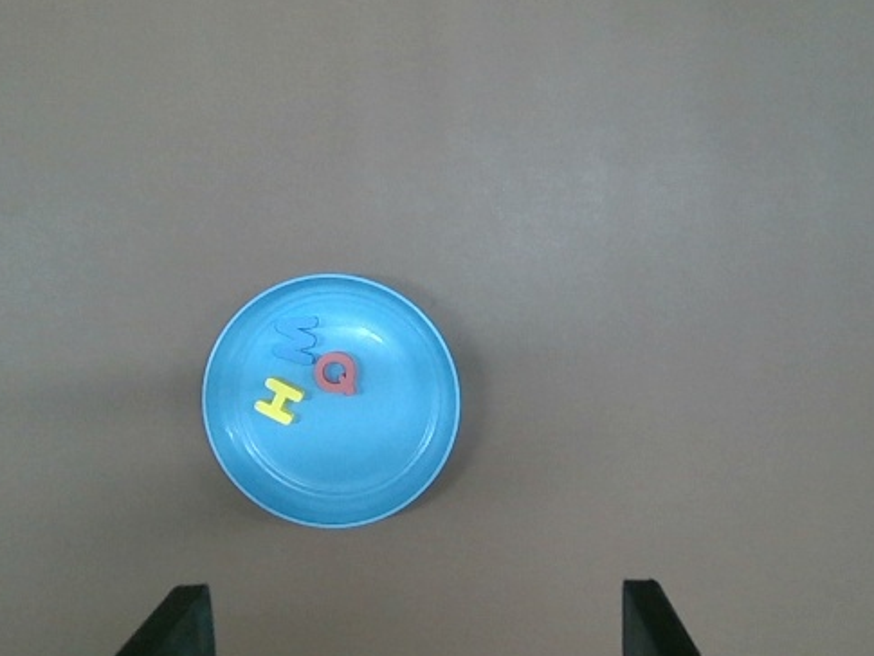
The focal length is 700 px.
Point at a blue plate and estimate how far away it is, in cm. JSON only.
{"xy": [330, 393], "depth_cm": 55.1}
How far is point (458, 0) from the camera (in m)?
0.536
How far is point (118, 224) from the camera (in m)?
0.544
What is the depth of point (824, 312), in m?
0.558
